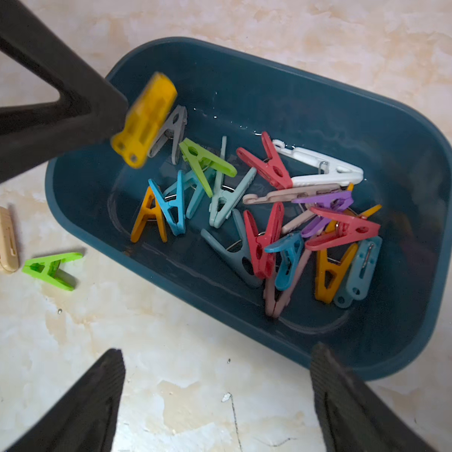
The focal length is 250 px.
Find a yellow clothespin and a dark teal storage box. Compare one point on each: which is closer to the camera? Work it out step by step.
Yellow clothespin: pixel (132, 143), depth ≈ 15.8 cm
Dark teal storage box: pixel (242, 94), depth ≈ 21.5 cm
Compare the depths: 15.8 < 21.5
Closer: yellow clothespin
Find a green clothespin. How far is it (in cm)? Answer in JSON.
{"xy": [41, 267], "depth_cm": 21.7}
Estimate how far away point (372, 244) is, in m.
0.19
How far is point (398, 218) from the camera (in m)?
0.19
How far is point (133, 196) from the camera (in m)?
0.23
